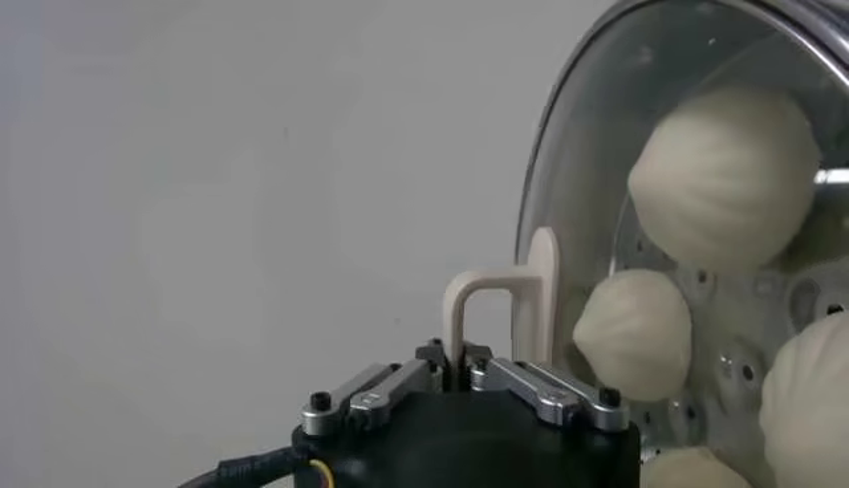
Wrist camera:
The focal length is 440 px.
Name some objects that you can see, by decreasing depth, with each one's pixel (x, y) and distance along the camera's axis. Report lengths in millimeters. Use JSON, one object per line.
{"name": "white steamed bun", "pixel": [633, 330], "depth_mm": 233}
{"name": "white steamed bun", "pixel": [723, 182], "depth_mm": 170}
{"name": "white steamed bun", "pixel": [804, 411], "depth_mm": 116}

